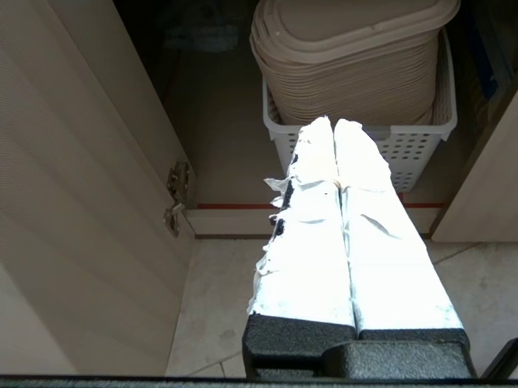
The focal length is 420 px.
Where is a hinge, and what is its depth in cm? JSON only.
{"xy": [177, 178], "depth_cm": 63.0}
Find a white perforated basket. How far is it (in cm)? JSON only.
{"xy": [407, 143], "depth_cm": 57.9}
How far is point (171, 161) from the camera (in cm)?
61.4
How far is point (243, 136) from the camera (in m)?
0.800
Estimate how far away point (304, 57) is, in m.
0.470
